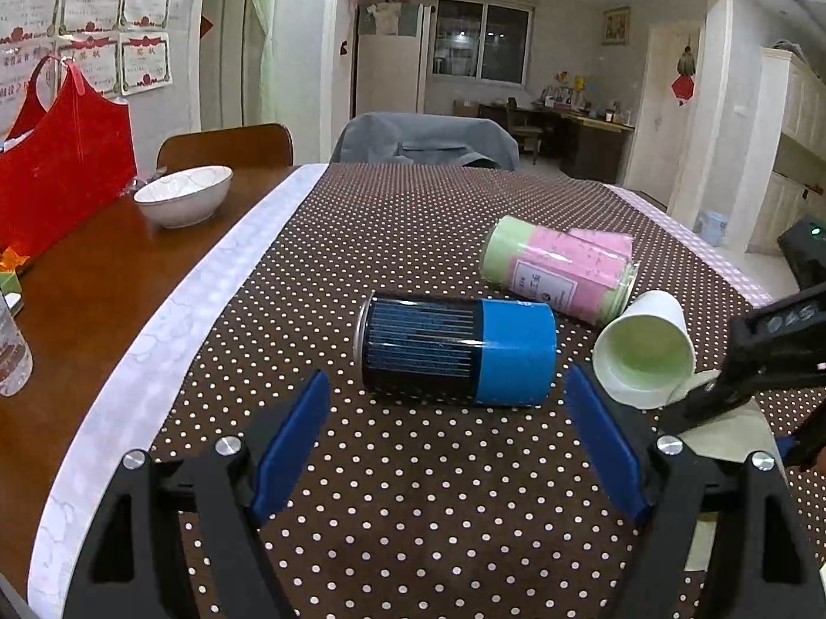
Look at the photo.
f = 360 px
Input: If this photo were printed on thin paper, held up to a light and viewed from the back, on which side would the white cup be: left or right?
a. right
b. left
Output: b. left
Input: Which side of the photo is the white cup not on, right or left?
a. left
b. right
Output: a. left
